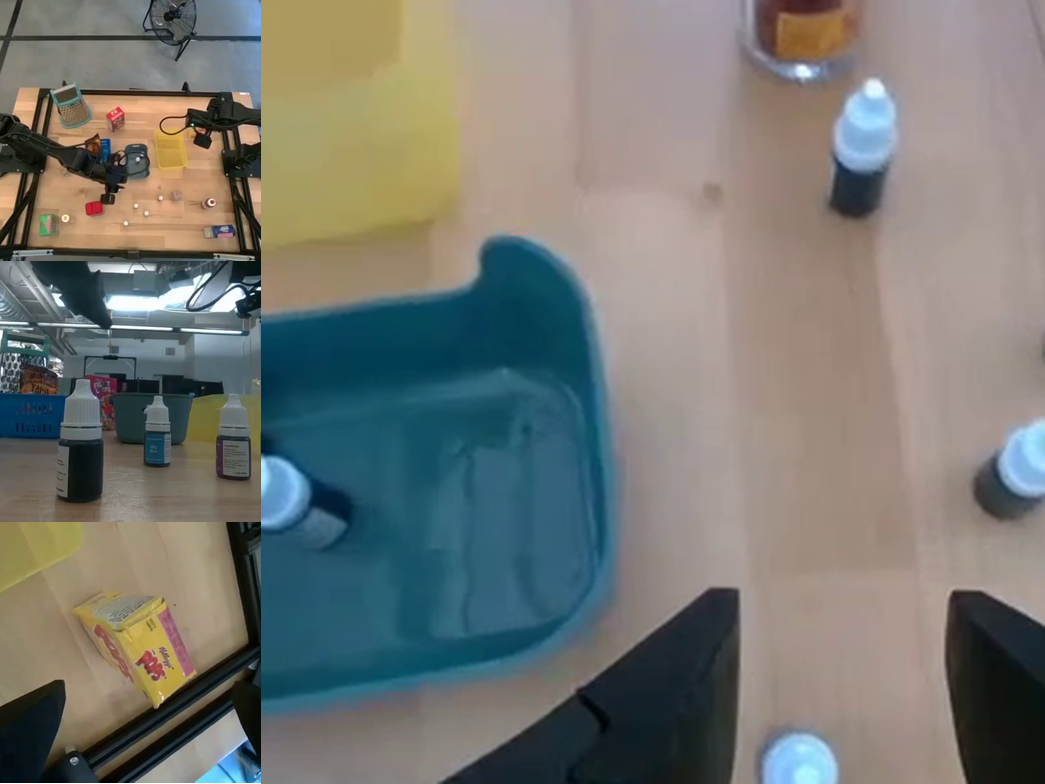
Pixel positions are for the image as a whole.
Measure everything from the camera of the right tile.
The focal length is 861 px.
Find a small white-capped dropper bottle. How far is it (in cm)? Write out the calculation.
Position in the image: (797, 772)
Endpoints: (760, 773), (839, 773)
Size in the image = 839 - 760 = 79 px
True size ≈ 1.8 cm
Distance = focal length * true size / size in the image = 861 * 1.8 / 79 = 19.6 cm
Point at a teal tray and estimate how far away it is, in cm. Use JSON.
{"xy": [479, 295], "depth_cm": 22.5}
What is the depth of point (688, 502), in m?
0.251
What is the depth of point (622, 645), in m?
0.239
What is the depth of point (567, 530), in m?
0.245
